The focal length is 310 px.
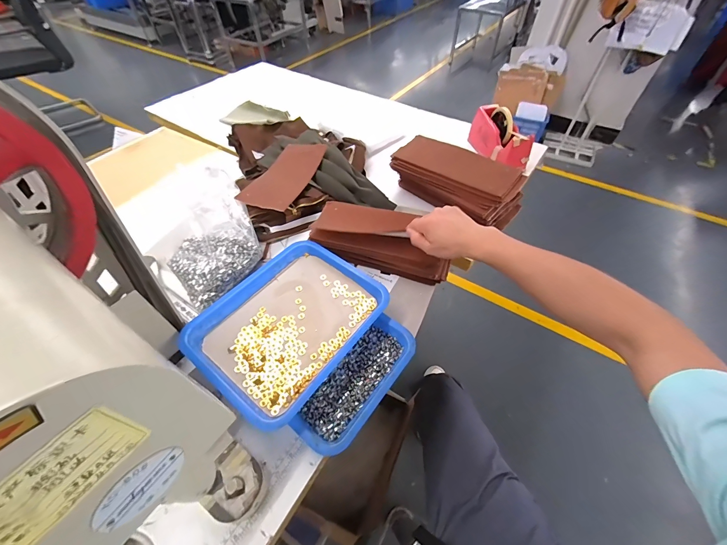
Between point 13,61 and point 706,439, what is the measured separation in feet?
9.715

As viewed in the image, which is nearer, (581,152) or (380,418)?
(380,418)

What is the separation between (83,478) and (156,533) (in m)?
0.315

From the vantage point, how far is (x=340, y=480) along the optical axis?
788 millimetres

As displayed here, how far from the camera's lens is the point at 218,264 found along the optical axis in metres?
0.556

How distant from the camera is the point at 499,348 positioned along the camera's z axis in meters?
1.235

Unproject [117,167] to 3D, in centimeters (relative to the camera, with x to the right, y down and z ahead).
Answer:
(-65.8, -28.0, 82.8)

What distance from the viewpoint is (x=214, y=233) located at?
1.991 feet

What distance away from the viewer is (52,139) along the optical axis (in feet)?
0.907

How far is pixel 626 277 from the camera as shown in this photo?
2208 mm

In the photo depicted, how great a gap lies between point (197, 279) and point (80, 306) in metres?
0.380

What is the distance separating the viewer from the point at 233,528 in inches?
14.93

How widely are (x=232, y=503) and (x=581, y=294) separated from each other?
1.611ft

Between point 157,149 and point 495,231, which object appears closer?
point 495,231

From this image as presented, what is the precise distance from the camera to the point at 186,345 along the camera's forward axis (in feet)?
1.494

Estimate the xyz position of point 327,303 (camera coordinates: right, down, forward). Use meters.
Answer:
(-0.062, 0.054, 0.537)

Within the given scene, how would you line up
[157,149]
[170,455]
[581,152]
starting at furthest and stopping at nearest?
[581,152], [157,149], [170,455]

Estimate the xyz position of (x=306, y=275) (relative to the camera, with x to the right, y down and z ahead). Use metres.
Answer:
(-0.104, 0.005, 0.568)

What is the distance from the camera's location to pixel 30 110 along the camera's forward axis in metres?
0.262

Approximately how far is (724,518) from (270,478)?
17.46 inches

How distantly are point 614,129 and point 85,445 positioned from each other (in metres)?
2.635

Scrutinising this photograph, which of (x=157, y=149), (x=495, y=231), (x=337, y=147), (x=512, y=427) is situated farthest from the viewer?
(x=512, y=427)

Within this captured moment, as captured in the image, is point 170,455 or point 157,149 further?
point 157,149
